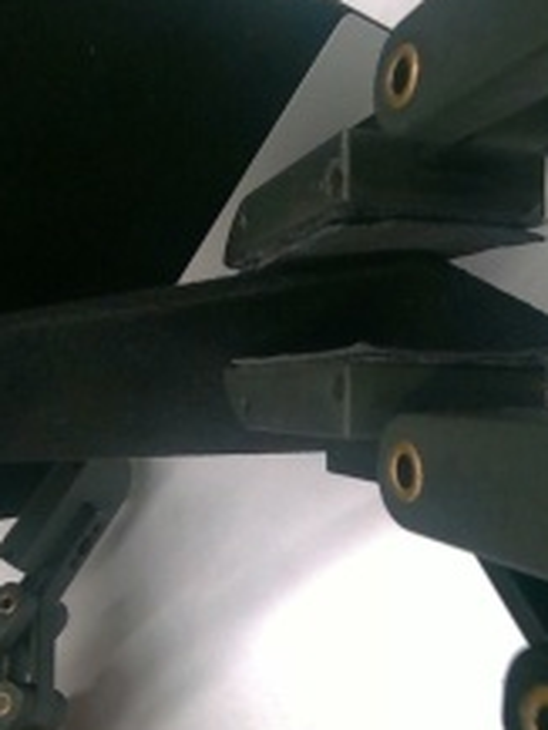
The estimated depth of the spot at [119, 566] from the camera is 23.3 centimeters.
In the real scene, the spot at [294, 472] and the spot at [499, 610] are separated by 5.7 centimeters, point to point.
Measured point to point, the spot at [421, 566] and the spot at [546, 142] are 11.2 centimeters apart.
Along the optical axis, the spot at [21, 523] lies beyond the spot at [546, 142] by 10.6 centimeters.
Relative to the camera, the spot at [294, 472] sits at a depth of 18.5 centimeters.
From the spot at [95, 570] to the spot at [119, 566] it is 1.3 centimeters.
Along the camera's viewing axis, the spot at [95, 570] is 24.0 centimeters out.
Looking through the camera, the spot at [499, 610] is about 15.5 centimeters away.
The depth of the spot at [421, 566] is 16.5 centimeters.
